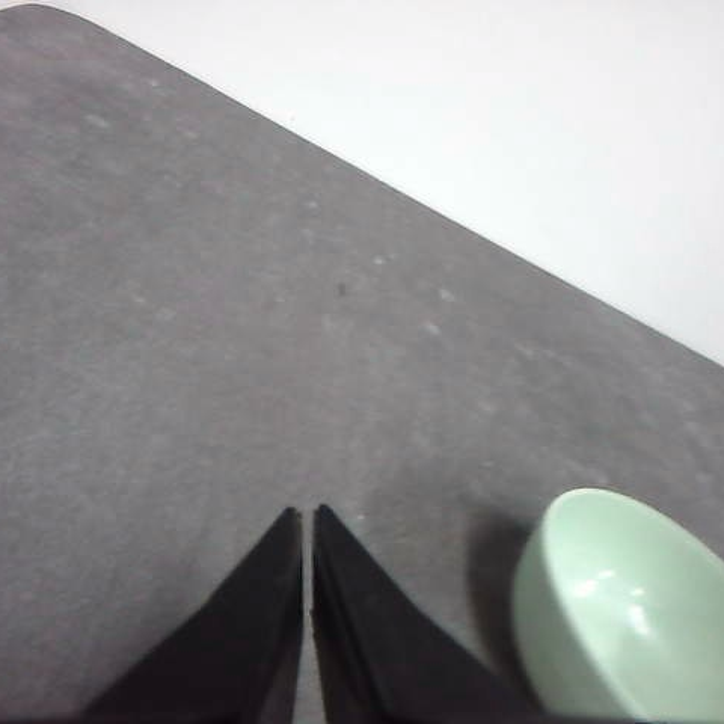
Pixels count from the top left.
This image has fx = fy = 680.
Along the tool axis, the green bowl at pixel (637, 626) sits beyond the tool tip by 15.9 cm.
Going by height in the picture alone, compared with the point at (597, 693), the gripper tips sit higher.
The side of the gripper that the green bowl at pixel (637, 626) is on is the right.
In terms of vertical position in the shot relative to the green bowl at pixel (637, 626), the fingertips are further up.
